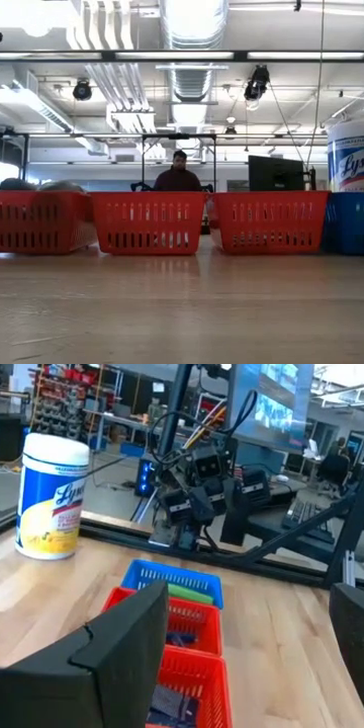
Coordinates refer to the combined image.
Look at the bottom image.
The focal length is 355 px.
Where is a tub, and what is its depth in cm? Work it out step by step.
Position in the image: (54, 499)
Edge pixels: (40, 559), (59, 437)
Apparent size = √((59 - 40)² + (559 - 437)²) = 123 px
True size ≈ 20.7 cm
Distance = focal length · true size / apparent size = 355 · 20.7 / 123 = 59.7 cm
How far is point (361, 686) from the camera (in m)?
0.089
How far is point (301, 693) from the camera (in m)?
0.468
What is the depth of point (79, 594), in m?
0.539
